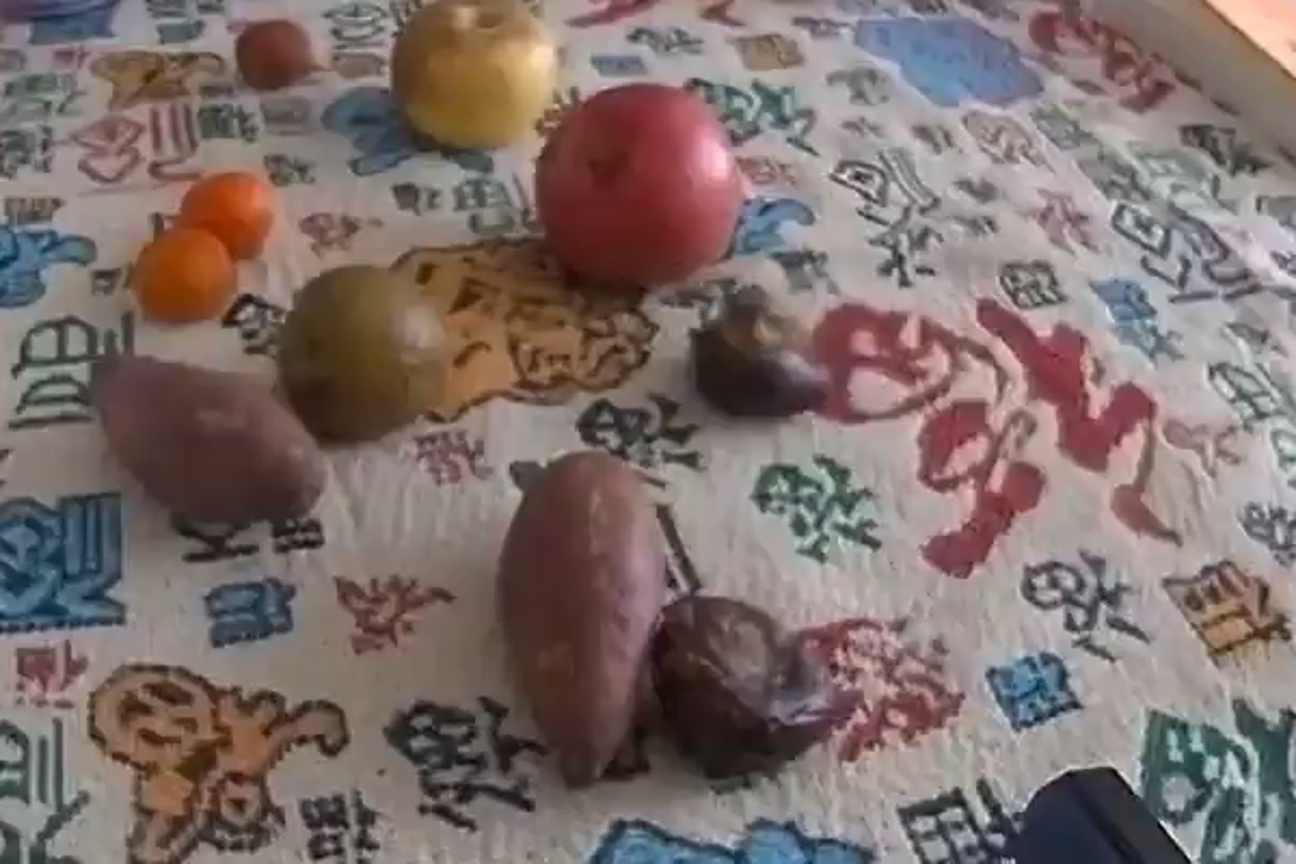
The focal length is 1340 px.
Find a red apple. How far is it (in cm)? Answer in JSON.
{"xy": [638, 176], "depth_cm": 41.2}
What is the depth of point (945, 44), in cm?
62.5
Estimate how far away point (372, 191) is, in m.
0.494
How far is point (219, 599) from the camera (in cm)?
33.9
